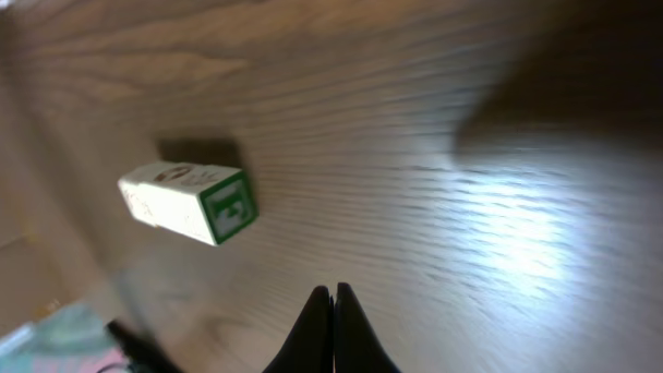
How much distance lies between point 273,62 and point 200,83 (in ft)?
0.18

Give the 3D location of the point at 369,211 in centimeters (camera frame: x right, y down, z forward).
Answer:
(1.5, 1.0, 14.1)

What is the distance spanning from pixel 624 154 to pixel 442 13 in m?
0.06

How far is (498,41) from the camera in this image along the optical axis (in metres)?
0.09

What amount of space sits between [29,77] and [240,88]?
0.32m

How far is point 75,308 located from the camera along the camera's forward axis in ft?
3.29

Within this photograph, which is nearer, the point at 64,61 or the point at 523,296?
the point at 523,296

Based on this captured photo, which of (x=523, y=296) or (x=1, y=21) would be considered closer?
(x=523, y=296)

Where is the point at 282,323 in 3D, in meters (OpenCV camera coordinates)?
(-0.032, 0.090, 0.232)

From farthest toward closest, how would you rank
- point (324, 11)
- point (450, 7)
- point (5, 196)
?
point (5, 196), point (324, 11), point (450, 7)

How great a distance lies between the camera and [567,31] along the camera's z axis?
7.9 centimetres

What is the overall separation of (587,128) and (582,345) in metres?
0.07

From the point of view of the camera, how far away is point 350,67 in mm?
117

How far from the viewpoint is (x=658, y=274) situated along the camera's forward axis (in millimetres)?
90

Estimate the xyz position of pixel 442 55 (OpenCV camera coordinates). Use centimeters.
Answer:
(3.1, -3.6, 9.8)

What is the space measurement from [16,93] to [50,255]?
0.66 metres

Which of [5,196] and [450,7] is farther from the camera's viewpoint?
[5,196]

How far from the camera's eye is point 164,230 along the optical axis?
11.54 inches

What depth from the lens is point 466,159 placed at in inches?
4.21

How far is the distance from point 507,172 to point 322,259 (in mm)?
99

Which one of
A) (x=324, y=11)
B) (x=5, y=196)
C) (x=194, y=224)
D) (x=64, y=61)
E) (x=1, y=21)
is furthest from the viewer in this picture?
(x=5, y=196)

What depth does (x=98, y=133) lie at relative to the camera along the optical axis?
289 mm

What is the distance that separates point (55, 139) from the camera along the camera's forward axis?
380 mm
